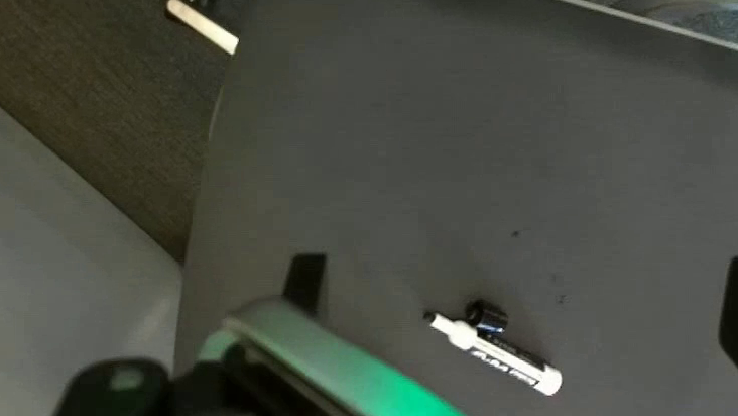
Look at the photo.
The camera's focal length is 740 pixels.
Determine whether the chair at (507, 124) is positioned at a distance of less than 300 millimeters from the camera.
No.
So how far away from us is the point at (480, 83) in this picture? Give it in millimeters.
It's roughly 460 millimeters from the lens.
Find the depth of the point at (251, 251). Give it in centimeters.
Roughly 47.6 centimeters.
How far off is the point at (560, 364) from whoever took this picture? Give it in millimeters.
About 549 millimeters.
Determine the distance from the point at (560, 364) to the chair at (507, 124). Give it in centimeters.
Just about 19.2 centimeters.
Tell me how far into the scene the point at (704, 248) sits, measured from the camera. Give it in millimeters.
Looks like 543 millimeters.
